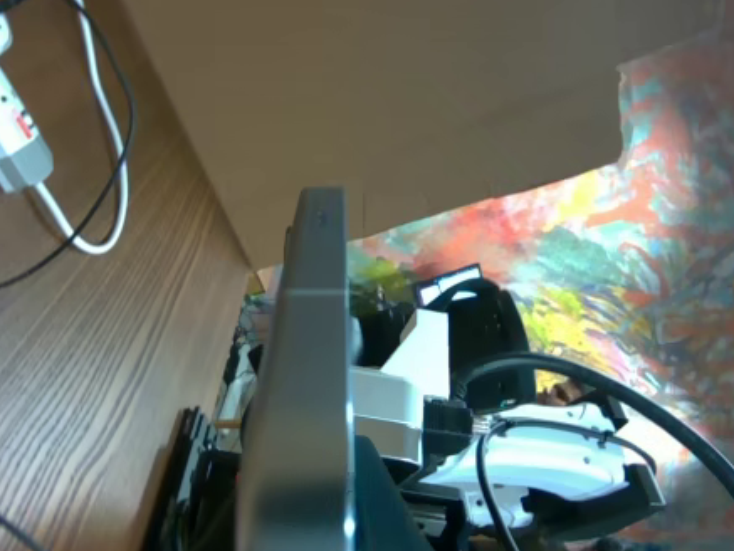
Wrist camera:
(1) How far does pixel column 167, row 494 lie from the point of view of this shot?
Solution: 55.5 cm
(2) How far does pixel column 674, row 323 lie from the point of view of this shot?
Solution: 274.3 cm
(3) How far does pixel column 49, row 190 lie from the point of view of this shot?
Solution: 48.8 cm
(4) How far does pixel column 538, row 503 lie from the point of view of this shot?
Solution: 43.4 cm
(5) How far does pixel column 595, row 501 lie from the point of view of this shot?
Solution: 41.1 cm
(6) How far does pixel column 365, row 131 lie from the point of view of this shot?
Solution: 83.5 cm
